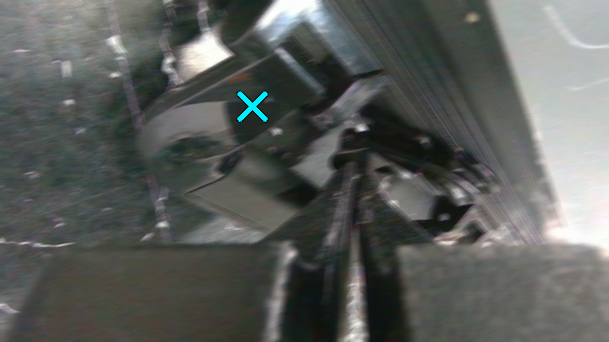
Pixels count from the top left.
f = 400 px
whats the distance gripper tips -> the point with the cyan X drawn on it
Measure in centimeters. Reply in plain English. 6.6 cm from the fingertips.
